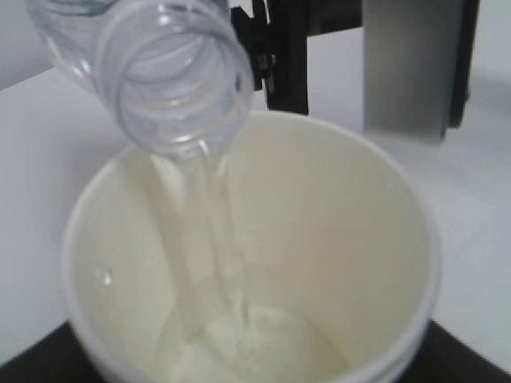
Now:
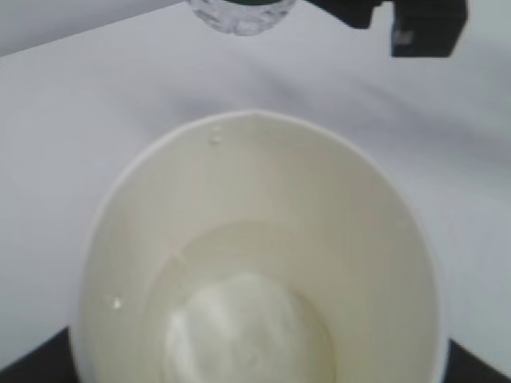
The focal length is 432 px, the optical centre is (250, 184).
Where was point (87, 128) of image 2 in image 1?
[1, 177]
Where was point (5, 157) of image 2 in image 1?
out of view
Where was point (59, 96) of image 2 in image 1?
out of view
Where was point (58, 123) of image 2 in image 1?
out of view
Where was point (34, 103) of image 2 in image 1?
out of view
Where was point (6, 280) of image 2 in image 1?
out of view
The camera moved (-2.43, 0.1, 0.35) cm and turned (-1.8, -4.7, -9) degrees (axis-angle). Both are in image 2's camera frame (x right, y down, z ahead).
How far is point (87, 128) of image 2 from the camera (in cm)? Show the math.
Match in image 1: (1, 177)
Lens distortion: small
Without the rotation = (1, 177) rotated by (1.8, 4.7, 9) degrees = (51, 129)
Shift in x = 51 − 87 = -36 px
Pixels from centre = 51 − 250 = -199 px
Depth = (focal length × move right − pixels from centre × move ahead) ÷ shift = (432 × (-2.43) − (-199) × 0.35) ÷ (-36) = (-1049.76 − (-69.65)) ÷ (-36) = -980.11 ÷ (-36) = 27.2 cm
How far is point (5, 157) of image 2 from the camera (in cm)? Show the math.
Match in image 1: out of view, so can't triangulate
Depth ≈ 25.0 cm
